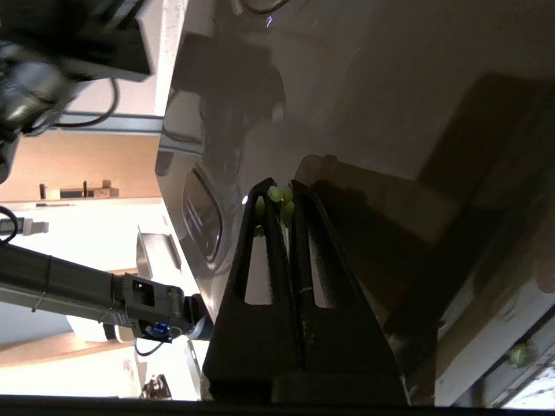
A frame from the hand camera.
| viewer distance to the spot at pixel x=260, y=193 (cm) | 14.2 |
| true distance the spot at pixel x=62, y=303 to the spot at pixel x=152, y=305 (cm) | 13.6 |
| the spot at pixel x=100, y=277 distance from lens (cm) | 56.1 |
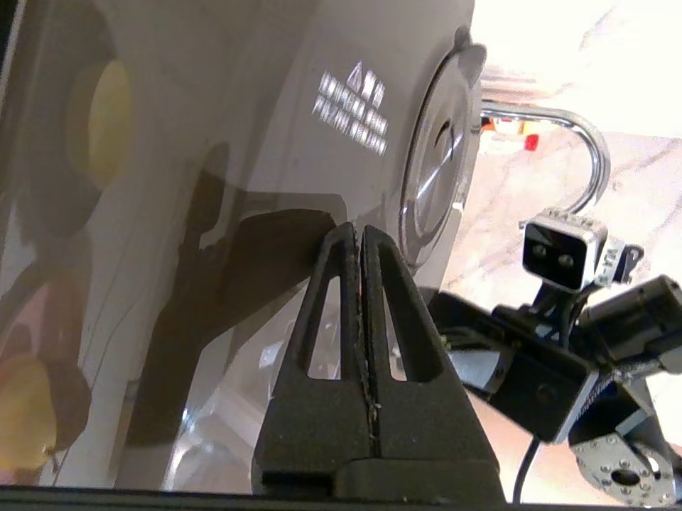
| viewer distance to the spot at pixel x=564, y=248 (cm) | 31.1 |
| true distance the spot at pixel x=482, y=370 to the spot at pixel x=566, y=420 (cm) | 5.3 |
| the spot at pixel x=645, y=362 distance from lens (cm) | 31.8 |
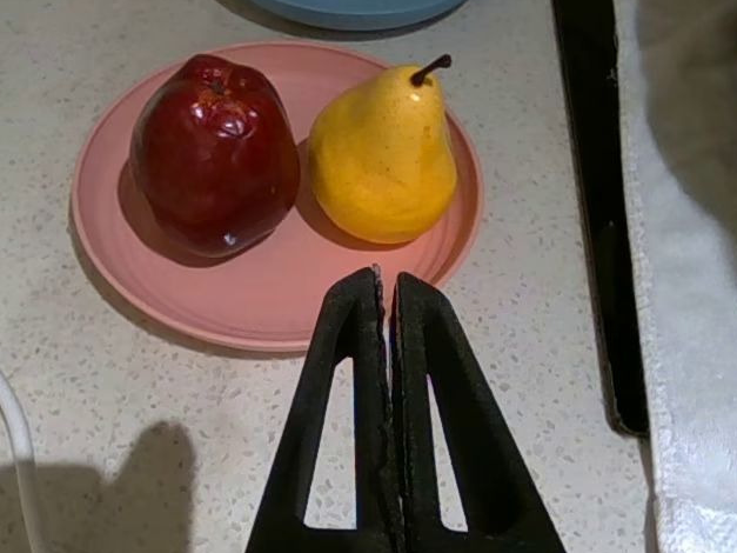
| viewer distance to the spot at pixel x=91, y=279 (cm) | 33.9 |
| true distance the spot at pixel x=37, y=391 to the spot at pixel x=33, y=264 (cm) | 6.7 |
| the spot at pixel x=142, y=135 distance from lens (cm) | 31.5 |
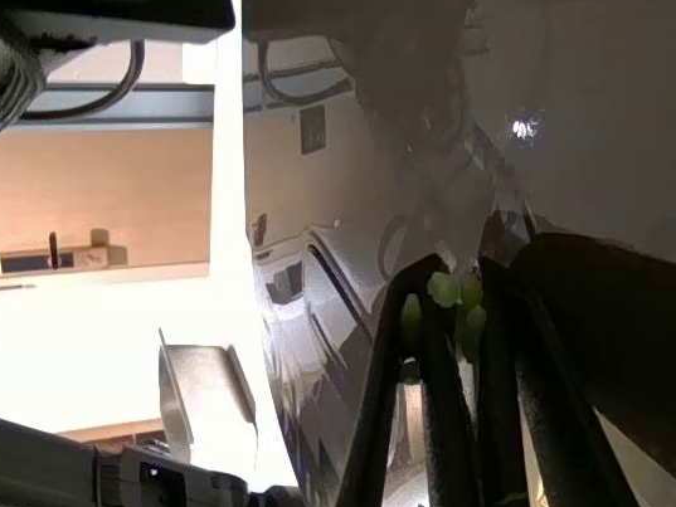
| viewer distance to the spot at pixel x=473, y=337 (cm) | 12.9 |
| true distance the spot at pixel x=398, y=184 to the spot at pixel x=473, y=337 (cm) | 8.0 |
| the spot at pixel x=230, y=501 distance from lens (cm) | 62.1 |
